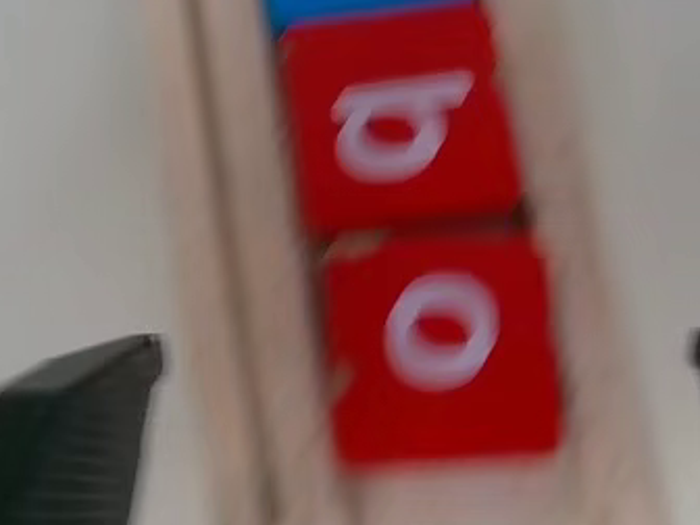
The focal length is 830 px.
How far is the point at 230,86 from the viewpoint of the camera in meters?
0.123

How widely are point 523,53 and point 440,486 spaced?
0.062 metres

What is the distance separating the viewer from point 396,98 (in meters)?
0.117

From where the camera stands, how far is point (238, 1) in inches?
4.96

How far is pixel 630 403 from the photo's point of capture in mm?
110

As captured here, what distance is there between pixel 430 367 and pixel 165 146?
0.050m

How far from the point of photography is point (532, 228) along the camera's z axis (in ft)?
0.373

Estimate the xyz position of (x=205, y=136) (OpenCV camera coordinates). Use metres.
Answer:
(-0.021, -0.018, 0.122)

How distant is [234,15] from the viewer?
0.126 metres

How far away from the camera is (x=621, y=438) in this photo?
0.108 meters

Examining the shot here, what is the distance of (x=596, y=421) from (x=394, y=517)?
3.0cm

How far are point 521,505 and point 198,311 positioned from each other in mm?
52

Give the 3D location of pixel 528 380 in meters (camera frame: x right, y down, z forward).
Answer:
(0.023, 0.015, 0.107)

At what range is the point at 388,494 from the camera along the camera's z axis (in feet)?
0.362

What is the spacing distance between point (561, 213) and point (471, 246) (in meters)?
0.014

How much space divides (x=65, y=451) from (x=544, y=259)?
6.6 centimetres

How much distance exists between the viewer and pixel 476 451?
0.107m

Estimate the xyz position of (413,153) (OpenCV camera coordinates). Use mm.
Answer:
(9, -15, 115)
